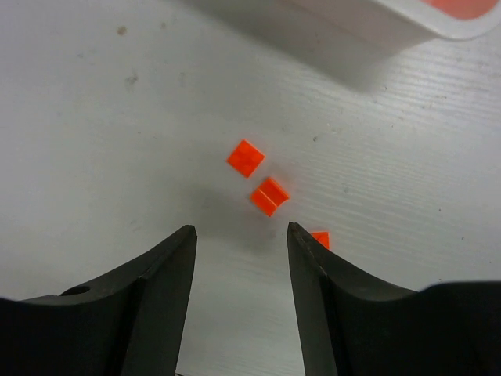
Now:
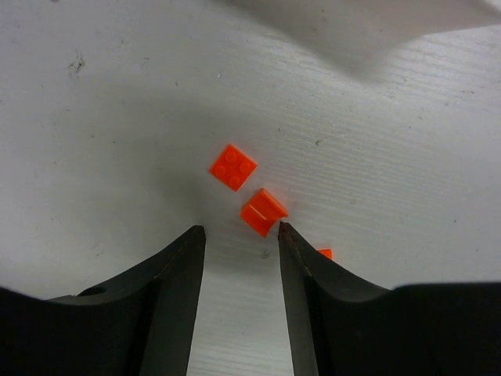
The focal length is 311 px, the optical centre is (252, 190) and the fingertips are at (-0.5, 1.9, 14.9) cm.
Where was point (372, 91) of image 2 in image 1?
[359, 97]
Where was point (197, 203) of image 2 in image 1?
[216, 186]
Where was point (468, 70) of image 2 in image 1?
[439, 79]
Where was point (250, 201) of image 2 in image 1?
[259, 186]
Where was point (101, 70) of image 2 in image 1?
[149, 82]
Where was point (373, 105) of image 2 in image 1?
[360, 108]
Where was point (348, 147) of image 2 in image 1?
[341, 143]
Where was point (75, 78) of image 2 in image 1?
[130, 89]
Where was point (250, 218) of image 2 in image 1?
[258, 200]
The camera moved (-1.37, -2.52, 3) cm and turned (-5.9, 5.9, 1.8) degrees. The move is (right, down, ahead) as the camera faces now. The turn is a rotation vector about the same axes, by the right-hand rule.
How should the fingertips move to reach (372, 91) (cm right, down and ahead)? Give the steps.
Match in image 1: (359, 97)
Lens distortion: small
Without the rotation = (359, 97) rotated by (5.9, -5.9, -1.8) degrees = (324, 61)
Parallax in x = 324 - 372 = -48 px
Pixels from centre = 324 - 252 = 72 px
Depth = (focal length * move right - pixels from centre * move ahead) / parallax = (311 * (-1.37) - 72 * 3) / (-48) = (-426.07 - 216) / (-48) = -642.07 / (-48) = 13.4 cm
Right of the camera = (x - centre x) * depth / focal length = (372 - 252) * 13.4 / 311 = 5.2 cm
Down from the camera = (y - centre y) * depth / focal length = (91 - 190) * 13.4 / 311 = -4.3 cm
Offset = (right, down, depth) - fingertips = (5.2, -4.3, 13.4) - (-0.5, 1.9, 14.9) = (5.7, -6.2, -1.5) cm
Between the fingers? no
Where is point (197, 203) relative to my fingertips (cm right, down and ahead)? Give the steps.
Match in image 1: (216, 186)
Lens distortion: small
Without the rotation = (216, 186) rotated by (5.9, -5.9, -1.8) degrees = (182, 155)
Parallax in y = 155 - 203 = -48 px
Pixels from centre = 155 - 190 = -35 px
Depth = (focal length * move down - pixels from centre * move ahead) / parallax = (311 * (-2.52) - (-35) * 3) / (-48) = (-783.72 - (-105)) / (-48) = -678.72 / (-48) = 14.1 cm
Right of the camera = (x - centre x) * depth / focal length = (197 - 252) * 14.1 / 311 = -2.5 cm
Down from the camera = (y - centre y) * depth / focal length = (203 - 190) * 14.1 / 311 = 0.6 cm
Offset = (right, down, depth) - fingertips = (-2.5, 0.6, 14.1) - (-0.5, 1.9, 14.9) = (-2.0, -1.3, -0.8) cm
Between the fingers? maybe
